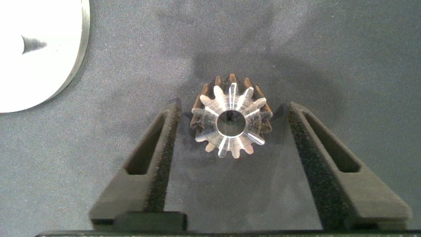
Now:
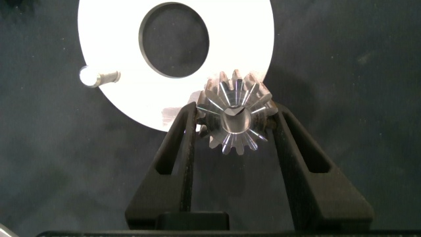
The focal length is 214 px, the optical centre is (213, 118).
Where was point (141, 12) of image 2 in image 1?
out of view
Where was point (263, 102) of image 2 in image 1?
moved
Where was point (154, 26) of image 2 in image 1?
out of view
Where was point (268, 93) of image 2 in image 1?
moved
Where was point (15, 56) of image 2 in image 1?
out of view
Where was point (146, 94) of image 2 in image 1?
out of view
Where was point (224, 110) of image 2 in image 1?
moved
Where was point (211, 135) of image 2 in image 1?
on the gripper
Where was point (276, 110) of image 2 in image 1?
on the gripper
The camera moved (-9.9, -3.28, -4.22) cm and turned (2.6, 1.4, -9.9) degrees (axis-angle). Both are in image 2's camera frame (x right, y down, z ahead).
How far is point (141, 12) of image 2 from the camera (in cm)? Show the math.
Same point in image 1: out of view, so can't triangulate
Depth by eye ~ 14.6 cm
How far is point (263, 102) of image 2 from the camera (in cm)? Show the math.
Same point in image 1: it moved, so can't triangulate
Depth by eye ~ 10.5 cm
